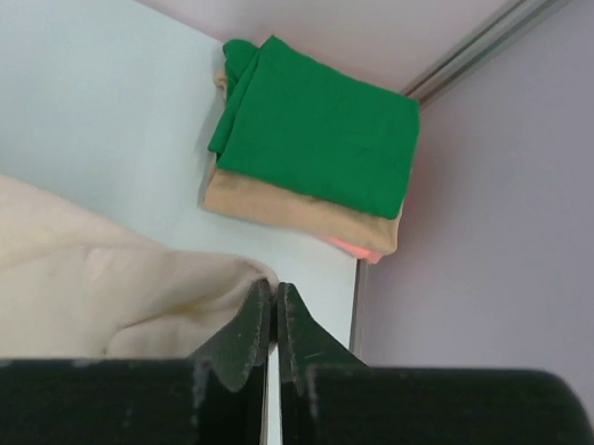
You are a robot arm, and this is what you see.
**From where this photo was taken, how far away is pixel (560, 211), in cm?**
Close to 41.7 centimeters.

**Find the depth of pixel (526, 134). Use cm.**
Approximately 48.5 centimeters.

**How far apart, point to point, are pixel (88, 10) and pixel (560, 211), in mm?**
Best guess: 549 millimeters.

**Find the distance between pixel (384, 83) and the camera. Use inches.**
The depth is 25.0 inches.

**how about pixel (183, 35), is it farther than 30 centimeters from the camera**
yes

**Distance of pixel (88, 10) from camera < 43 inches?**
yes

